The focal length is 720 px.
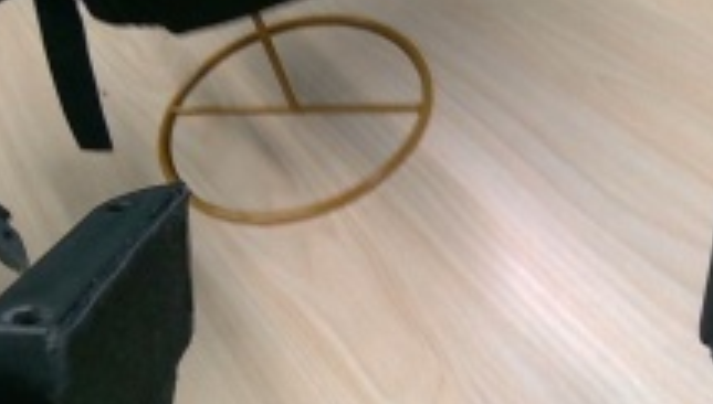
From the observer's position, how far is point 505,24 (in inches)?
16.36

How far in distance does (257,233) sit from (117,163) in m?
0.111

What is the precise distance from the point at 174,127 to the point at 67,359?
14.84 inches

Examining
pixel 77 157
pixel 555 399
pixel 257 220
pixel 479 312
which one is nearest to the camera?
pixel 555 399

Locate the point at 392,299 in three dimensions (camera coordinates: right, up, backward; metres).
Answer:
(0.017, -0.043, -0.324)

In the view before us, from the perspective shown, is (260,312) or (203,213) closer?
(260,312)

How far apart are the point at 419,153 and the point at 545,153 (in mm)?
63

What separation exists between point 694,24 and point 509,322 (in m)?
0.204

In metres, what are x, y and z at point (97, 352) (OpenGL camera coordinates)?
(-0.025, -0.014, -0.070)

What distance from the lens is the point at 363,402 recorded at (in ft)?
0.980

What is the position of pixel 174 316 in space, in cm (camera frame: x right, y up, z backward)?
(-2.2, -1.4, -8.9)

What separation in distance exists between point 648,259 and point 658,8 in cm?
16.7

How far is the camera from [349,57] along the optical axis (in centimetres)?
43.0

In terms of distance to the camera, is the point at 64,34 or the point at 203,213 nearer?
the point at 64,34

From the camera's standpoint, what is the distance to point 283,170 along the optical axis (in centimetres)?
38.6

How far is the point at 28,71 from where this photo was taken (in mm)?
498

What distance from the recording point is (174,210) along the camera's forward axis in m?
0.088

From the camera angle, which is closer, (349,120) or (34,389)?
(34,389)

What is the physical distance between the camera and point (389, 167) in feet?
1.205

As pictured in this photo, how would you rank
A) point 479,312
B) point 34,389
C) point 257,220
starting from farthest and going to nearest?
point 257,220 → point 479,312 → point 34,389

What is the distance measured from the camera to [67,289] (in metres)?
0.069

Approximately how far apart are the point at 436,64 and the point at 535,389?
0.198 metres

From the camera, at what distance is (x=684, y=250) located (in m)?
0.304
